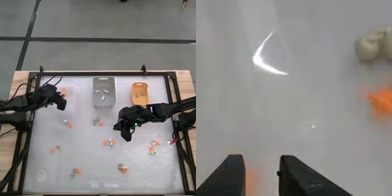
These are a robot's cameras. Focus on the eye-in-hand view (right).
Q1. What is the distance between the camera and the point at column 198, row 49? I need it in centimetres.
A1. About 30.5 cm.

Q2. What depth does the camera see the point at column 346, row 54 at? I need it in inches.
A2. About 10.5 in.

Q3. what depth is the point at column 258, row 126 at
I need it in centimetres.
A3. About 25.8 cm.

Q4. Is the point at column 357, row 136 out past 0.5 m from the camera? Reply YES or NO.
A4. NO.

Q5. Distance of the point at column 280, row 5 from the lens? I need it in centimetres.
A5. About 30.4 cm.

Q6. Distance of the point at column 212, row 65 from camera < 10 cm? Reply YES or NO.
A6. NO.

